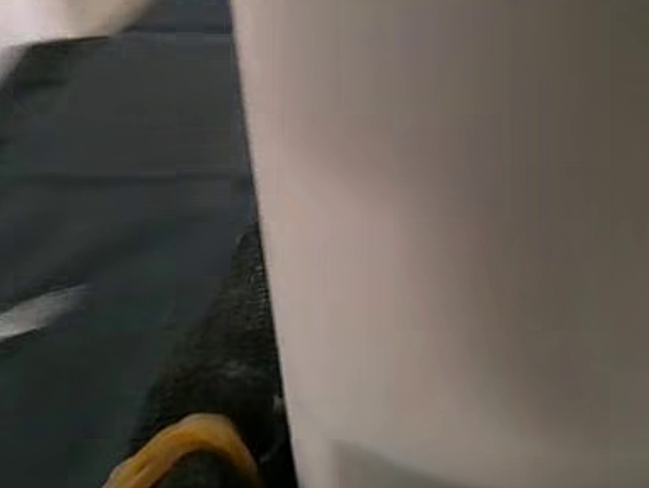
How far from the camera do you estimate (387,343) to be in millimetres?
63

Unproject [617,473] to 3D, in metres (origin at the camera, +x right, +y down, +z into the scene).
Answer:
(0.029, 0.022, 0.067)

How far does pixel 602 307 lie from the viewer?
5.5 cm

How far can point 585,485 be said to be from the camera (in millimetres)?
68

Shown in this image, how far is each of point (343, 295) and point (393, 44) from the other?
0.079 feet

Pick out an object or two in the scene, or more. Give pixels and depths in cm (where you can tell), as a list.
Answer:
- white table leg (527, 129): 4.8 cm
- dark-draped worktop (53, 229)

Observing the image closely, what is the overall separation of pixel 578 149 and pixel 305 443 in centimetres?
4.3

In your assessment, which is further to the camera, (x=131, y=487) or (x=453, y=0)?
(x=131, y=487)

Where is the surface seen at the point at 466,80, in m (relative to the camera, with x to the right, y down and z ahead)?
(0.010, -0.011, 0.047)

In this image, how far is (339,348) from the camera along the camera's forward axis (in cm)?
6.6

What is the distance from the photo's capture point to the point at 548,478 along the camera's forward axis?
68 mm

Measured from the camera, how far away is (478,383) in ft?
0.205

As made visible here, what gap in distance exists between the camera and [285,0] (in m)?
0.049

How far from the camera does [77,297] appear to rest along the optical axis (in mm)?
353

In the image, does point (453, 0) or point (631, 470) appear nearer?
point (453, 0)

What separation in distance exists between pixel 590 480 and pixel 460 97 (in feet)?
0.139

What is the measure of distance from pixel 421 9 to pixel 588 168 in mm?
17
